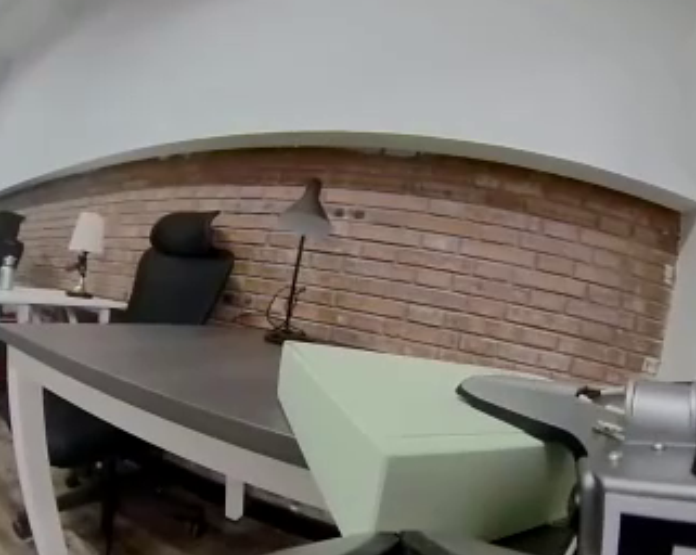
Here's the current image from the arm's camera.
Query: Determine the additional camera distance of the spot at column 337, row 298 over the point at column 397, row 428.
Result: I'd say 99.0 centimetres.
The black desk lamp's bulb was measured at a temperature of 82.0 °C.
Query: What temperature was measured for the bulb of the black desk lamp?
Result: 82.0 °C
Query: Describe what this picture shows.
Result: A robot's wrist or gripper camera looks over a pale green box beside a dark-topped desk, with office chairs, lamps and a brick wall behind.
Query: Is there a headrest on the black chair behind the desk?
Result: Yes, there is.
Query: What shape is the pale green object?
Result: It is a rectangular box.
